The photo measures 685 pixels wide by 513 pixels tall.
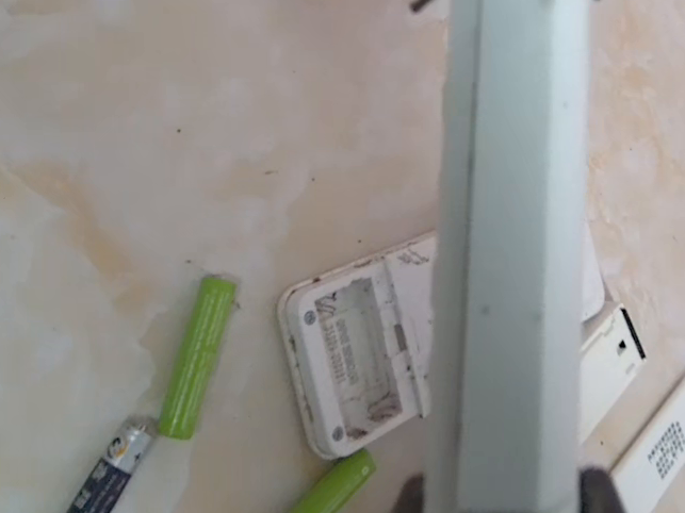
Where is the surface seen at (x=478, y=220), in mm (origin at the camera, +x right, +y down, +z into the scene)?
(14, -3, 70)

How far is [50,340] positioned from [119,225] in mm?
33

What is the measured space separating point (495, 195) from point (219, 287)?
17.5 cm

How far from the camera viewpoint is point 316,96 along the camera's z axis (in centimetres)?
26.1

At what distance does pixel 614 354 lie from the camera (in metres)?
0.300

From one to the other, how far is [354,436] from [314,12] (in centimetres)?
13.8

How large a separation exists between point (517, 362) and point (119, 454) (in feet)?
0.579

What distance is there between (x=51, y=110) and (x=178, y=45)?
4.1cm

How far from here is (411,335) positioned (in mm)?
259

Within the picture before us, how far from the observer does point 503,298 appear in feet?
0.230

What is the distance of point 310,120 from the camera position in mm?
260

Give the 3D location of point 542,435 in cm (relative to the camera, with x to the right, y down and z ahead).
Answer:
(2.0, 1.6, 7.1)

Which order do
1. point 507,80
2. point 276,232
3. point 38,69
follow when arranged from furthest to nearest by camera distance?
point 276,232 → point 38,69 → point 507,80

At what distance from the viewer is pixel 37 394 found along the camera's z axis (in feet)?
0.738

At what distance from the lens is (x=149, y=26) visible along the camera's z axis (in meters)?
0.235

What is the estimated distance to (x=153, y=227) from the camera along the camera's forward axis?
23.7cm

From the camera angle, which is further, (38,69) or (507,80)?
(38,69)

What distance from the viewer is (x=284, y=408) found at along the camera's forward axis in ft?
0.841

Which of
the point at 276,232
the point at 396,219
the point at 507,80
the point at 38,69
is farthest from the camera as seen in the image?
the point at 396,219

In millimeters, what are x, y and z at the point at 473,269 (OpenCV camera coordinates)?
(13, 1, 71)

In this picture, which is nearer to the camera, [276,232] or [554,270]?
[554,270]
